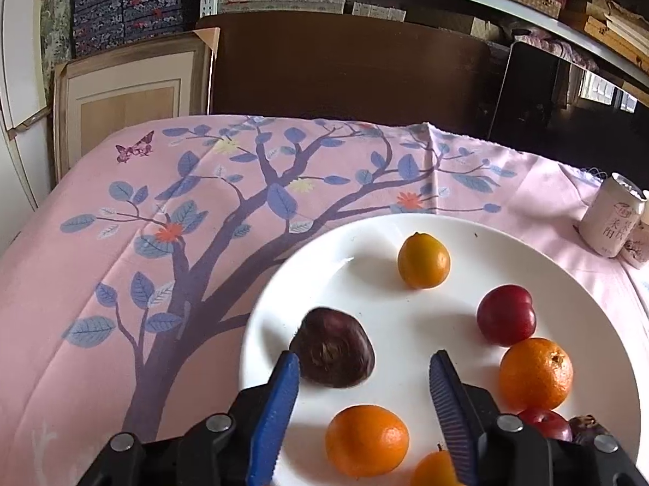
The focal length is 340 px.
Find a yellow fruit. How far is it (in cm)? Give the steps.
Position in the image: (423, 261)
Edges: (423, 233), (423, 288)
Apparent size = 288 - 233 = 55 px
Actual size ≈ 3.7 cm
Depth = focal length × actual size / apparent size = 340 × 3.7 / 55 = 22.9 cm
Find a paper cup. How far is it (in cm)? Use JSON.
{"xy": [645, 241], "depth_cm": 30.2}
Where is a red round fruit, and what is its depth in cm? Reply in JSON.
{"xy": [505, 315], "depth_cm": 19.5}
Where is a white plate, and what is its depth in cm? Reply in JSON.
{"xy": [347, 270], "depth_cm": 22.9}
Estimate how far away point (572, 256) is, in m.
0.316
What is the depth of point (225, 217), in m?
0.267
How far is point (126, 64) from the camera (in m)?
0.683
